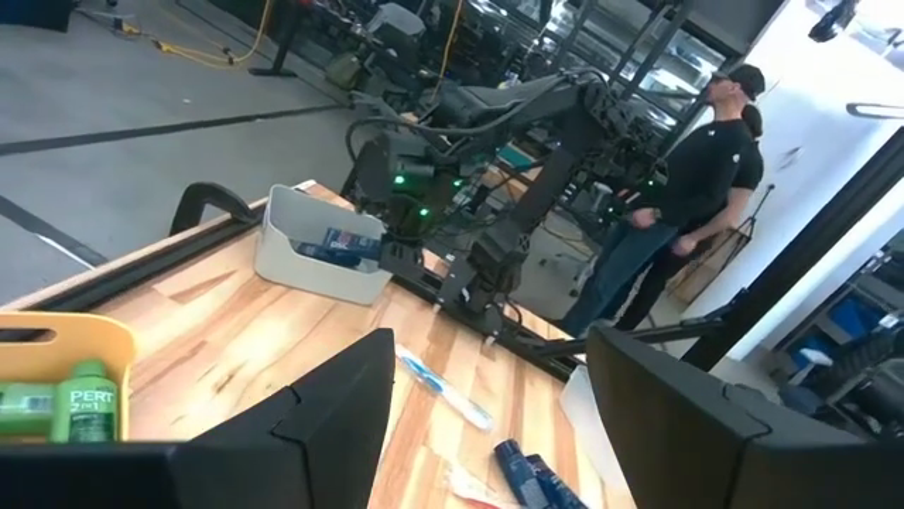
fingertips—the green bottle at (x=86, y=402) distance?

roughly 362mm

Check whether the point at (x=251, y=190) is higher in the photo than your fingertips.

yes

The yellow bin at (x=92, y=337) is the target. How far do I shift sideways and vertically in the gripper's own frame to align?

292mm to the left; 121mm down

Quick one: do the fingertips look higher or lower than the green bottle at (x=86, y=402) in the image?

higher

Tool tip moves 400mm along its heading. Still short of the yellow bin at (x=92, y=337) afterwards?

no

